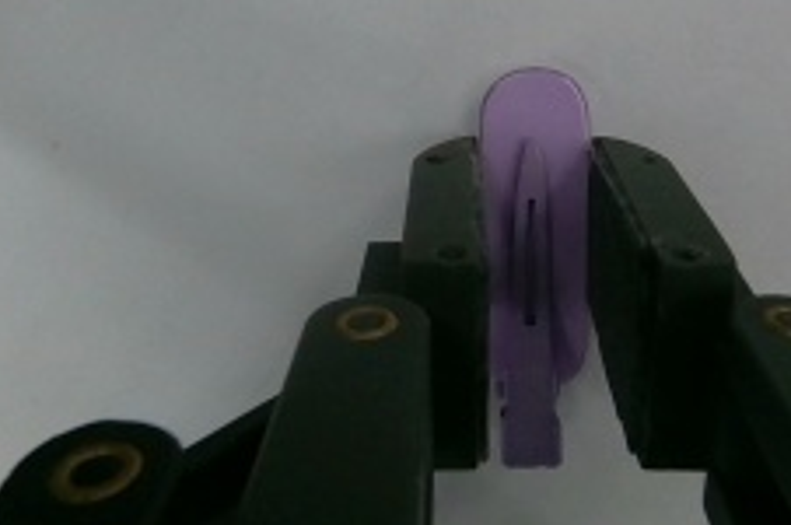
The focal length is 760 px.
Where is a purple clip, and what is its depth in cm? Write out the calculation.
Position in the image: (533, 113)
Edges: (535, 71), (535, 463)
Apparent span = 463 - 71 = 392 px
Physical span ≈ 4.9 cm
Distance = focal length × physical span / apparent span = 760 × 4.9 / 392 = 9.5 cm
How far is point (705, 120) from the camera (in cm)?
10.9
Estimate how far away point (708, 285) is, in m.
0.072
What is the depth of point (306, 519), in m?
0.050
